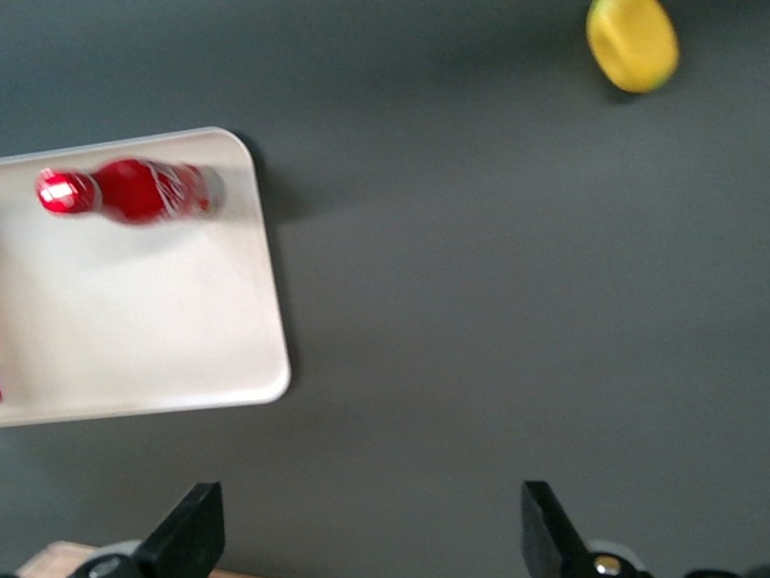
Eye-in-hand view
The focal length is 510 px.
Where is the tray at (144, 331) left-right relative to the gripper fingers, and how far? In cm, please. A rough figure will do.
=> 25 cm left
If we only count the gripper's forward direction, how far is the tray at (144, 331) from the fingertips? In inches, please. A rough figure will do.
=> 14 in
